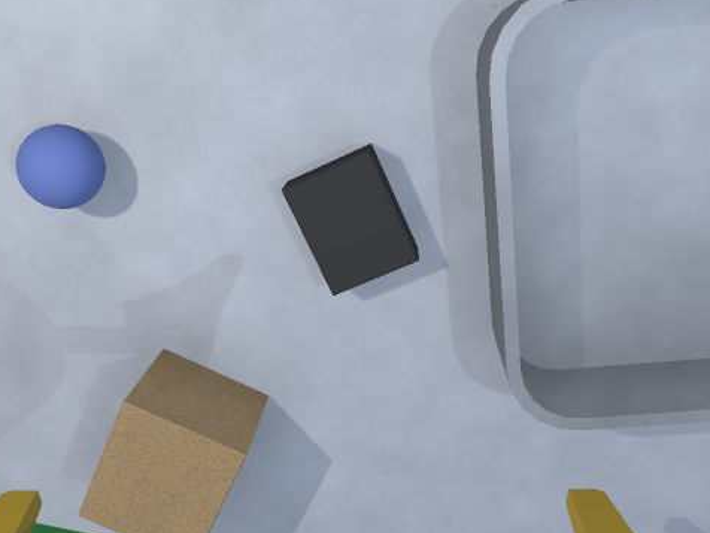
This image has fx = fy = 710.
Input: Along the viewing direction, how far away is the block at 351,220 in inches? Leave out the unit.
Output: 14.1
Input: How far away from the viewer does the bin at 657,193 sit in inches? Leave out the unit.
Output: 14.5
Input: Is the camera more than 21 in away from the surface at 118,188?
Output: nope
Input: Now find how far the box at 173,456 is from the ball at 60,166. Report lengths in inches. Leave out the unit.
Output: 6.1
